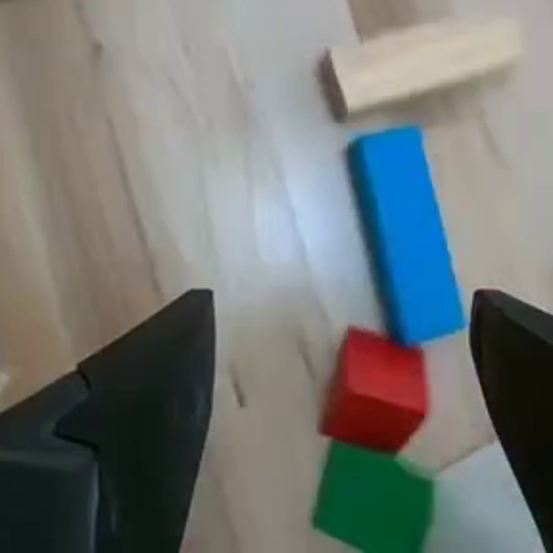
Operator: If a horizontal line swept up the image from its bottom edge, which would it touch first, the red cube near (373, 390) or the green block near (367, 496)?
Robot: The green block.
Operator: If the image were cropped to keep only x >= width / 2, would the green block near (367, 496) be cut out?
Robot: No.
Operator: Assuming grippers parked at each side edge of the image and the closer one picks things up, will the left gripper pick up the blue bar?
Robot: No.
